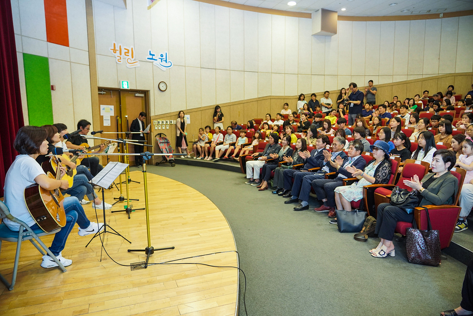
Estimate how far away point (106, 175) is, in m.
2.574
